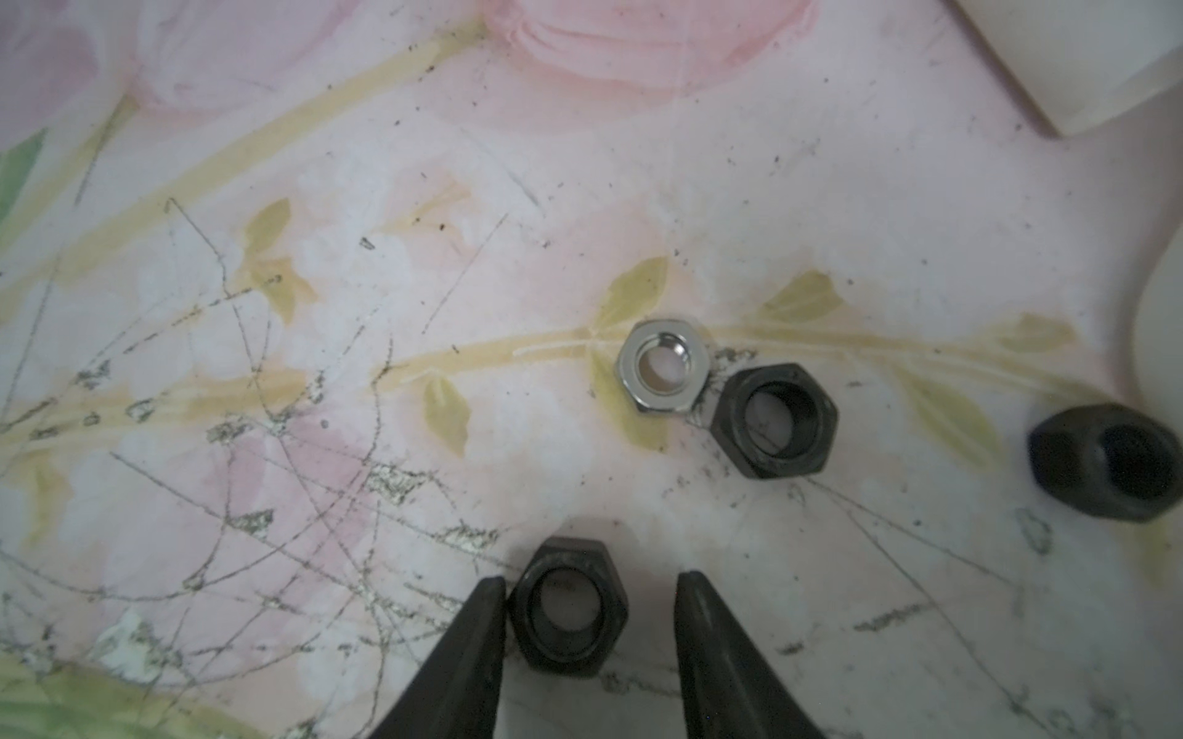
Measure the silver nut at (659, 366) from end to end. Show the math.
True size ≈ 2.3 cm
Endpoints: (616, 366), (710, 366)
Apparent size = 710 − 616 = 94 px
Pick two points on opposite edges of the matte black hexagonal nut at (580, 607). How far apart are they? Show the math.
True size ≈ 2.5 cm
Endpoints: (509, 600), (627, 612)
Apparent size = √((627 − 509)² + (612 − 600)²) = 119 px
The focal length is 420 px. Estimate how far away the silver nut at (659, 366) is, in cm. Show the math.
Depth = focal length × true size / apparent size = 420 × 2.3 / 94 = 10.3 cm
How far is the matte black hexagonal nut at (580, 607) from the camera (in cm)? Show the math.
Depth = focal length × true size / apparent size = 420 × 2.5 / 119 = 8.8 cm
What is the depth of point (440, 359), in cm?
11.4
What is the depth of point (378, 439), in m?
0.111
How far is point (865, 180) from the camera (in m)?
0.118
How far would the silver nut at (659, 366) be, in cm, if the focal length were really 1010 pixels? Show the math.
Depth = focal length × true size / apparent size = 1010 × 2.3 / 94 = 24.7 cm
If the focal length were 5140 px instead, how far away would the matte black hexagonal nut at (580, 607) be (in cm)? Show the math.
Depth = focal length × true size / apparent size = 5140 × 2.5 / 119 = 108.0 cm
